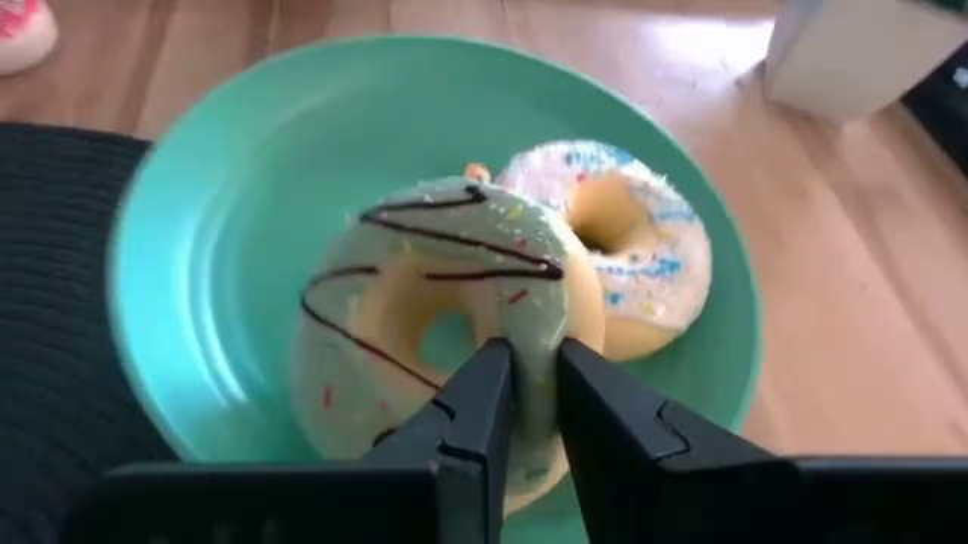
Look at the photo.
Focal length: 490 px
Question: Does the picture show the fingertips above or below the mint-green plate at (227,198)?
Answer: The fingertips appear below the mint-green plate at (227,198) in the picture.

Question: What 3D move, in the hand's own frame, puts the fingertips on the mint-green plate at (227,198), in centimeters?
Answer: It's 9.9cm left, 2.2cm up and 6.7cm forward in the gripper's frame.

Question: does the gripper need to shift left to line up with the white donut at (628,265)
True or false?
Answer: false

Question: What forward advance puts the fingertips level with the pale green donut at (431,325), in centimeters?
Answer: 1.0cm along the approach axis.

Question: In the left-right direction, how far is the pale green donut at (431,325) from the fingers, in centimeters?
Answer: 2.5cm left.

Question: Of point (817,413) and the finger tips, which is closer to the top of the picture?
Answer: The finger tips are closer to the top edge than point (817,413).

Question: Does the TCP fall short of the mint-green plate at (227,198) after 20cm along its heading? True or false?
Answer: false

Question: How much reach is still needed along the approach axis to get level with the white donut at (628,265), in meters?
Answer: 0.040m more.

